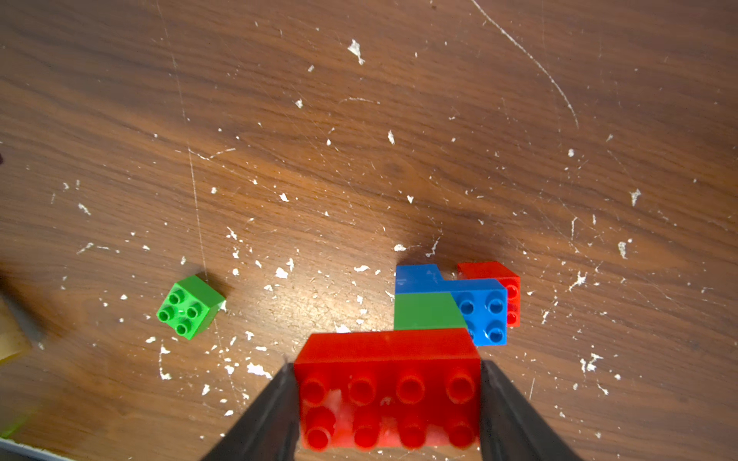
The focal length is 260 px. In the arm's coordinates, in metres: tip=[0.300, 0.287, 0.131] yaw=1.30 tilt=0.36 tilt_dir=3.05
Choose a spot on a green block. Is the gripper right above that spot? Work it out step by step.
Green block: pixel (193, 303)
Where the gripper would land: (382, 380)
Gap right in the image: about -0.151 m
Gap up in the image: about -0.011 m (as if seen from straight overhead; perspective puts the point's pixel above the landing spot)
Image right, in the arm's axes = (cos(yaw), sin(yaw)) = (cos(1.30), sin(1.30)) = (0.267, 0.964)
Image up, in the arm's axes = (-sin(yaw), cos(yaw)) = (-0.964, 0.267)
Move = gap right * image right + gap up * image up = -0.151 * (0.267, 0.964) + (-0.011) * (-0.964, 0.267) = (-0.030, -0.149) m
Goal = tip + move = (0.300, 0.287) + (-0.030, -0.149) = (0.270, 0.138) m
Length of the move = sqrt((-0.030)^2 + (-0.149)^2) = 0.152 m
Lined up (within 0.02 m)? 0.152 >= 0.02, so no
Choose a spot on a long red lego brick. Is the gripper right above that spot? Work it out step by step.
Long red lego brick: pixel (388, 386)
Where the gripper would land: (382, 380)
Gap right in the image: about 0.003 m
Gap up in the image: about 0.006 m (as if seen from straight overhead; perspective puts the point's pixel below the landing spot)
Image right, in the arm's axes = (cos(yaw), sin(yaw)) = (cos(1.30), sin(1.30)) = (0.267, 0.964)
Image up, in the arm's axes = (-sin(yaw), cos(yaw)) = (-0.964, 0.267)
Move = gap right * image right + gap up * image up = 0.003 * (0.267, 0.964) + 0.006 * (-0.964, 0.267) = (-0.005, 0.004) m
Goal = tip + move = (0.300, 0.287) + (-0.005, 0.004) = (0.295, 0.291) m
Length of the move = sqrt((-0.005)^2 + 0.004^2) = 0.006 m
Lined up (within 0.02 m)? 0.006 < 0.02, so yes
